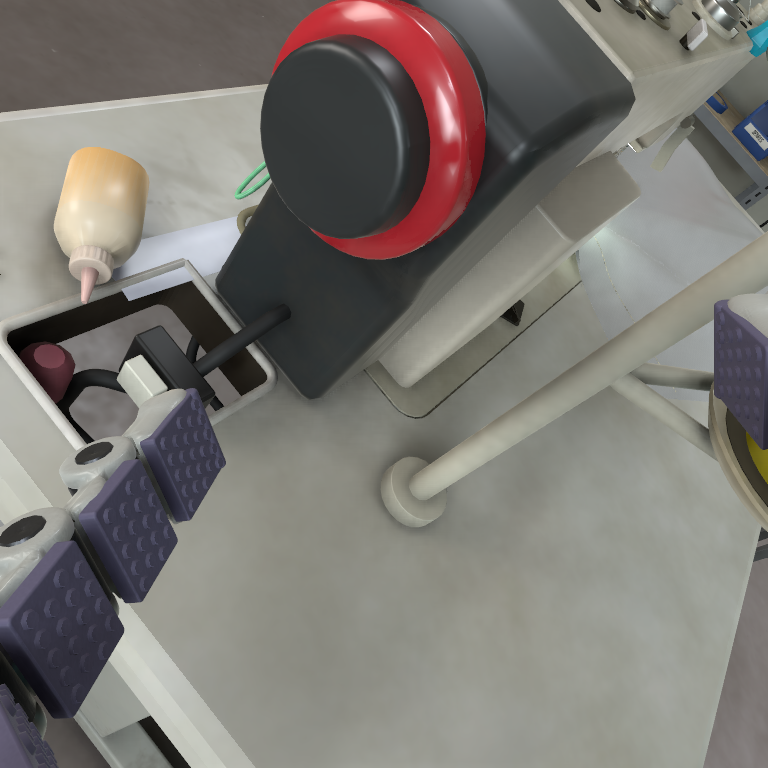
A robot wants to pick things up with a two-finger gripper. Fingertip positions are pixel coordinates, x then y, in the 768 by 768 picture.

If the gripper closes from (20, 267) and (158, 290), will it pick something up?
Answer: No

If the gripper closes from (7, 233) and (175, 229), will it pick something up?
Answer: Yes

